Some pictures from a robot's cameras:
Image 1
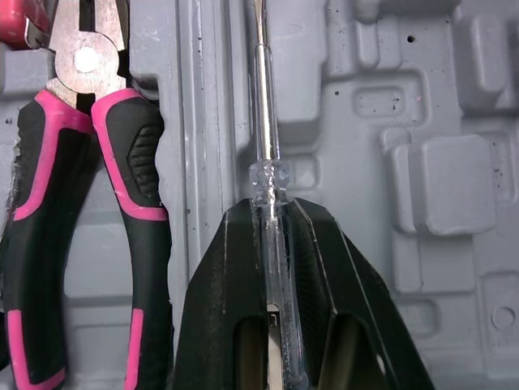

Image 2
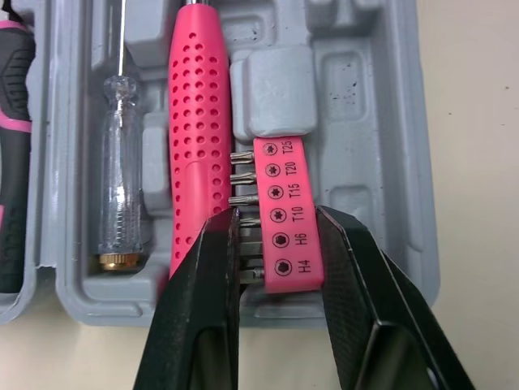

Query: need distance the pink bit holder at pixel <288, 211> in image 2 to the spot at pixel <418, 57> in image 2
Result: 6.1 centimeters.
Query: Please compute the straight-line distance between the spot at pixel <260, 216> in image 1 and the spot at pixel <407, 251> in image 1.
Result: 5.0 centimeters.
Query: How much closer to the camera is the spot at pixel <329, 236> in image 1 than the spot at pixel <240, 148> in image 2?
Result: 3.8 centimeters.
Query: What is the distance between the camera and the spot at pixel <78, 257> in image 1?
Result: 11.1 centimeters.
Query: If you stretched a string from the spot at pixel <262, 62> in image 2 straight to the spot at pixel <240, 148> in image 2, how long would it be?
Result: 2.9 centimeters.
